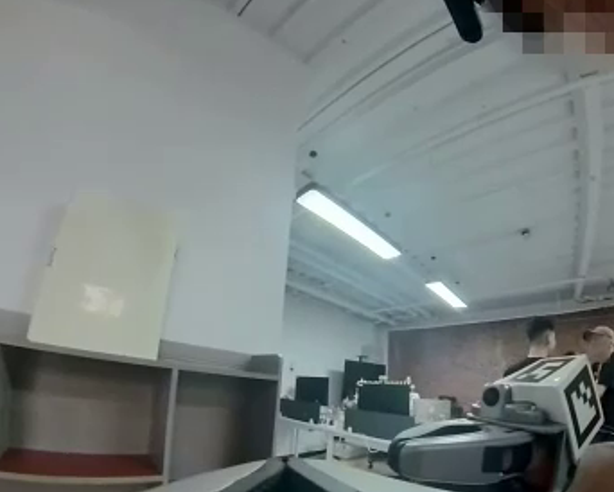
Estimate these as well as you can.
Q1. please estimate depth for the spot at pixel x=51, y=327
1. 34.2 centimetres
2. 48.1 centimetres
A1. 1.

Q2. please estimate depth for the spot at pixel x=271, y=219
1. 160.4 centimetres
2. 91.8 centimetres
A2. 2.

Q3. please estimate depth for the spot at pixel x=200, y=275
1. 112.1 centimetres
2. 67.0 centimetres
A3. 2.

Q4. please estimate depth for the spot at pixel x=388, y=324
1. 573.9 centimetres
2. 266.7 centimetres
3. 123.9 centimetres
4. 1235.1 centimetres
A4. 1.

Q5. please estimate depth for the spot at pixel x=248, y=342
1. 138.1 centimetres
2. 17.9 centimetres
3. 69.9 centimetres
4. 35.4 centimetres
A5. 3.

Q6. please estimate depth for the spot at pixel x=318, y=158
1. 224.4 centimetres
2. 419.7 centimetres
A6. 1.

